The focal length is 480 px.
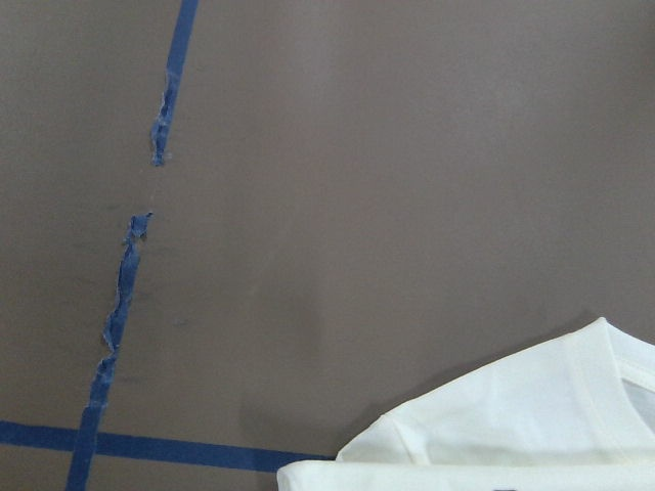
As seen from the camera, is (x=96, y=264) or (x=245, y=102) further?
(x=245, y=102)

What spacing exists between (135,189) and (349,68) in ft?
0.474

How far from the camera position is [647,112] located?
30.4 centimetres

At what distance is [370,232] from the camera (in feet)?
0.865

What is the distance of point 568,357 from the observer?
255mm

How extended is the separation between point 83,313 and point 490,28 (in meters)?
0.296

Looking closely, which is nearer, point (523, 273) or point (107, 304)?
point (107, 304)

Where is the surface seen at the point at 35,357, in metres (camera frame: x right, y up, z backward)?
(-0.142, -0.053, -0.230)

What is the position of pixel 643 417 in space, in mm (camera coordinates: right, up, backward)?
(166, -90, -250)

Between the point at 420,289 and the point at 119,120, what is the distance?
19.2 cm

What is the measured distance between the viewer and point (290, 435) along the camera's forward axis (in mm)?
232

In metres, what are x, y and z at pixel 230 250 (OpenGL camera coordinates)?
(-0.052, -0.001, -0.253)

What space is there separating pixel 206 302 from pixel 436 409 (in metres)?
0.129

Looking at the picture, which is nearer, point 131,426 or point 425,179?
point 131,426

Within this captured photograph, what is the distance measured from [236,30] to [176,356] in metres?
0.195

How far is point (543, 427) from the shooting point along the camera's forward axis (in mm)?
243

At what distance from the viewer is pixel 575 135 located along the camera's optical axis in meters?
0.294

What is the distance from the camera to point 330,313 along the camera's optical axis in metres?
0.250

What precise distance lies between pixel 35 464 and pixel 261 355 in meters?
0.113

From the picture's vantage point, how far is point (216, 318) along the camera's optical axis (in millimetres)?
243

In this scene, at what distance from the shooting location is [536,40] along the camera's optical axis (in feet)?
1.016
